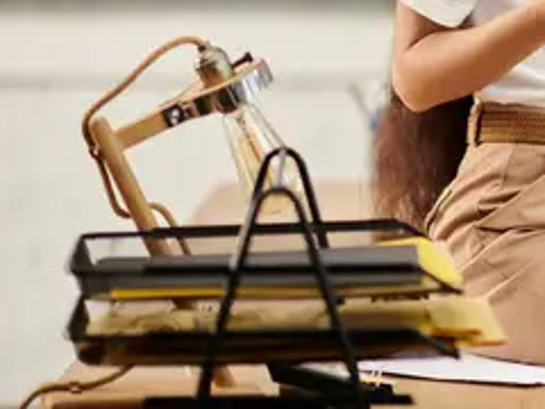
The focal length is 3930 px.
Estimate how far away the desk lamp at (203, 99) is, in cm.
422.5
